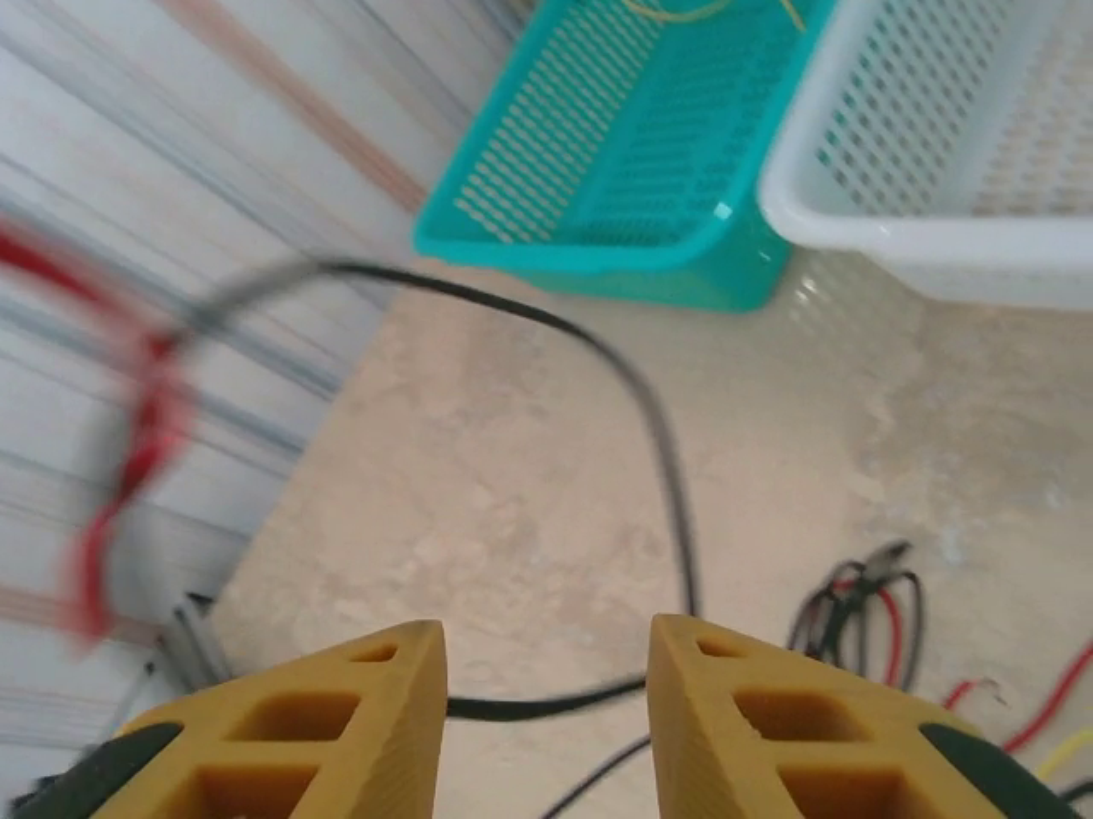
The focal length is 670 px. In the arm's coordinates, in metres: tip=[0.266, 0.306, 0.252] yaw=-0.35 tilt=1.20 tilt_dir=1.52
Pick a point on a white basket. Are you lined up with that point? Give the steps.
White basket: at (931, 152)
Spot straight below the gripper: (936, 801)
Gap right in the picture ≈ 0.092 m
Gap up in the picture ≈ 0.267 m
Picture right, in the arm's axes = (cos(yaw), sin(yaw)) = (cos(-0.35), sin(-0.35)) = (0.939, -0.343)
Picture up, in the arm's axes = (-sin(yaw), cos(yaw)) = (0.343, 0.939)
Move = gap right * picture right + gap up * picture up = 0.092 * (0.939, -0.343) + 0.267 * (0.343, 0.939) = (0.178, 0.219) m
Target = tip + move = (0.266, 0.306) + (0.178, 0.219) = (0.444, 0.525) m
Distance to move = sqrt(0.178^2 + 0.219^2) = 0.282 m
Lined up (within 0.02 m)? 0.282 >= 0.02, so no
